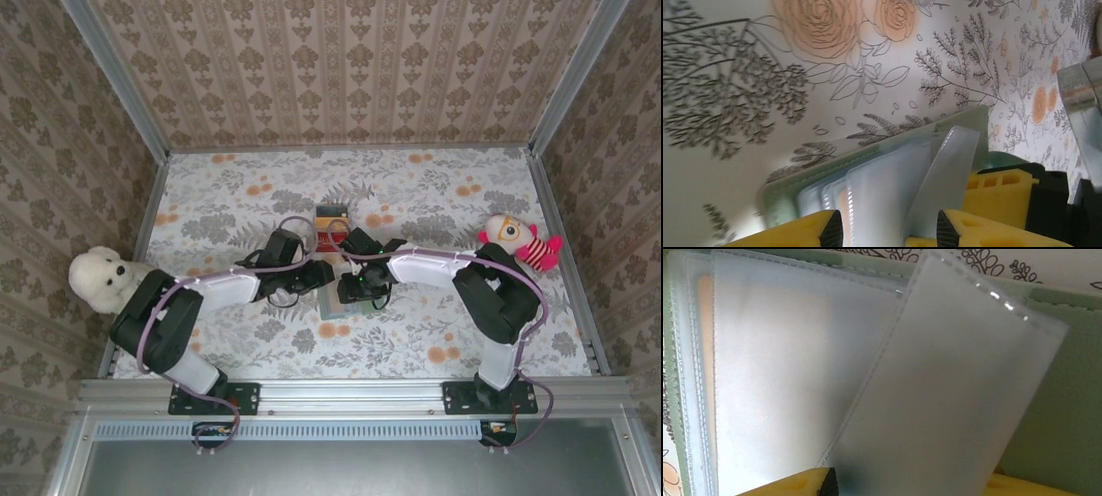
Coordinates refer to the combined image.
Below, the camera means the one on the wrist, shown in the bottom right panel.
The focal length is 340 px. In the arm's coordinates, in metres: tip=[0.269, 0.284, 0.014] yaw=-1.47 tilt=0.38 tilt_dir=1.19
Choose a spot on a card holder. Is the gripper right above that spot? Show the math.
Card holder: pixel (1100, 404)
Spot straight below the gripper: (897, 481)
Offset right in the image ≈ 0.045 m
Offset up in the image ≈ 0.029 m
Image right, in the arm's axes = (cos(yaw), sin(yaw)) = (cos(-1.47), sin(-1.47)) = (0.101, -0.995)
Image up, in the arm's axes = (-sin(yaw), cos(yaw)) = (0.995, 0.101)
Move = offset right × image right + offset up × image up = 0.045 × (0.101, -0.995) + 0.029 × (0.995, 0.101) = (0.033, -0.042) m
Goal = tip + move = (0.269, 0.284) + (0.033, -0.042) = (0.302, 0.242) m
Length of the move = √(0.033² + (-0.042)²) = 0.053 m
Lined up (within 0.02 m)? 0.053 ≥ 0.02, so no
